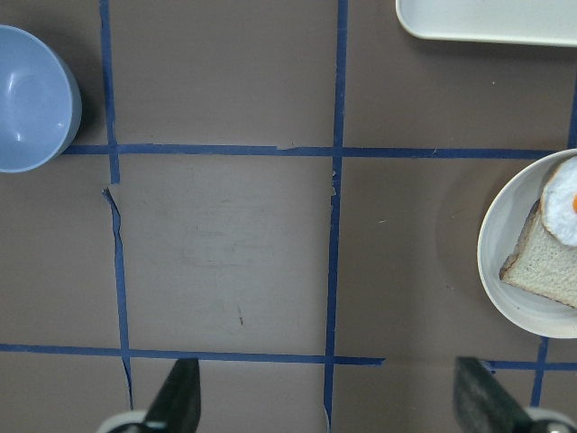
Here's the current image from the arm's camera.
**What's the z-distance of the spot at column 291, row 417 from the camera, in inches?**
about 19.8 inches

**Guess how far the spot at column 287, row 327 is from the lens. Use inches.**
about 18.9 inches

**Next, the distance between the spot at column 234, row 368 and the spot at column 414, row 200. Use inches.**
about 11.1 inches

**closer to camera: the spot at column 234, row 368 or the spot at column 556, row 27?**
the spot at column 556, row 27

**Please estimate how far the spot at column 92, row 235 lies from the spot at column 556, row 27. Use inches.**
about 20.8 inches

